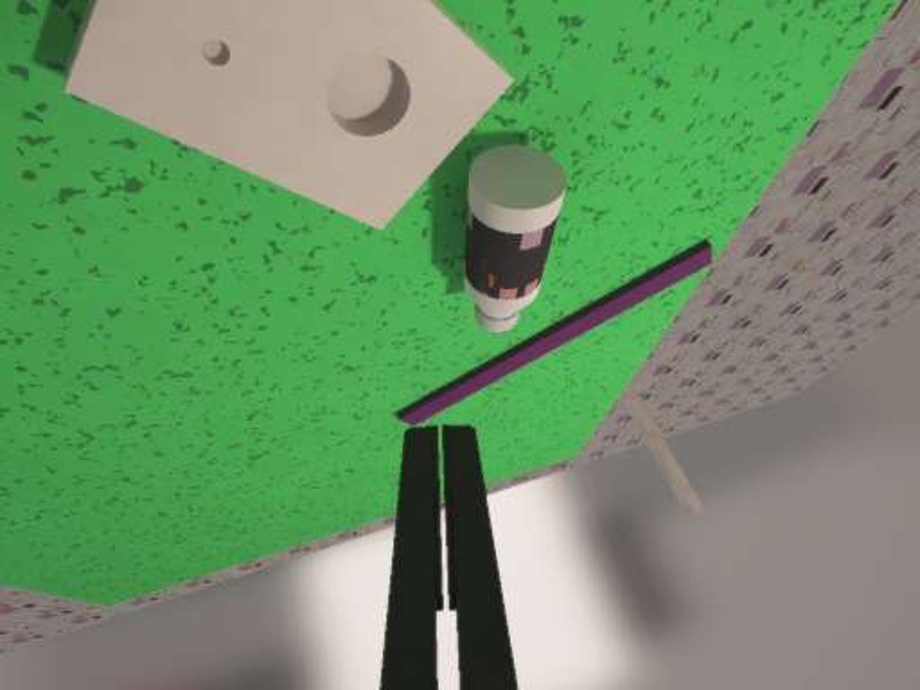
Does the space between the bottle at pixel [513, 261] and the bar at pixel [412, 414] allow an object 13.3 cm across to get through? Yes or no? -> no
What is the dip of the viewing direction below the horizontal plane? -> 30°
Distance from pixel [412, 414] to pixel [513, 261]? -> 24.0 cm
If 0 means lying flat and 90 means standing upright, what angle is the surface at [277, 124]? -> 0°
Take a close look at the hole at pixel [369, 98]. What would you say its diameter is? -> 3.3 cm
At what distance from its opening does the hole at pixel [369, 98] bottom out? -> 1.0 cm
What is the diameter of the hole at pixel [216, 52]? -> 0.9 cm
